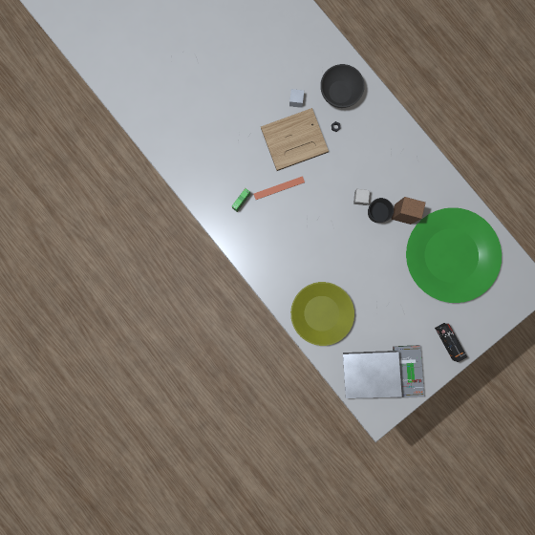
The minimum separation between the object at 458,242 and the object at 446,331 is 5 cm.
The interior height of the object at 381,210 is 3 cm.
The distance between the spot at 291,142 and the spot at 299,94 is 11 cm.
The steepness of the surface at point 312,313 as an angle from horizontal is 0°.
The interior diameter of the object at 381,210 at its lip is 5 cm.
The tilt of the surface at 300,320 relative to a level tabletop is 30°.
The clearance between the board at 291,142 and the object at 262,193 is 3 cm.
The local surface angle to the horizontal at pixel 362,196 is 0°.
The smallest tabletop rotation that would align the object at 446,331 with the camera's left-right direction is 62°.
